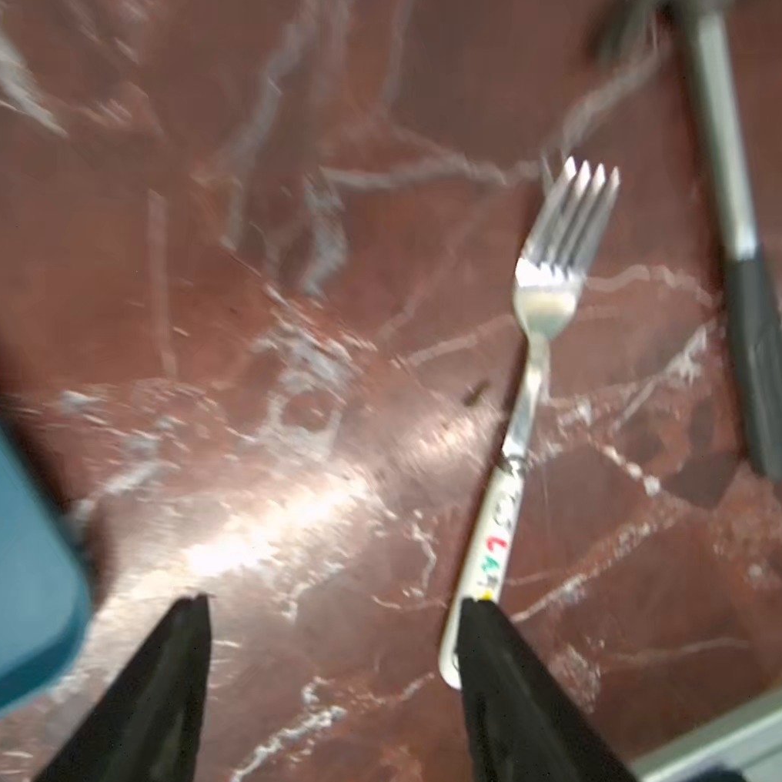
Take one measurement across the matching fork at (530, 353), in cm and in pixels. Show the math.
Real size ≈ 18.3 cm
Edge pixels: (439, 664), (586, 163)
Size in the image = √((586 − 439)² + (664 − 163)²) = 522 px
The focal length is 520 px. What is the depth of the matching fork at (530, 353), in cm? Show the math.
Depth = focal length × real size / size in the image = 520 × 18.3 / 522 = 18.2 cm
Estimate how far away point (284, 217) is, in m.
0.18
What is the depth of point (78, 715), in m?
0.20
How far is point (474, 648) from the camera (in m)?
0.09
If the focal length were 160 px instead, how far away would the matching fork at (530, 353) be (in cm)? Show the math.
Depth = focal length × real size / size in the image = 160 × 18.3 / 522 = 5.6 cm
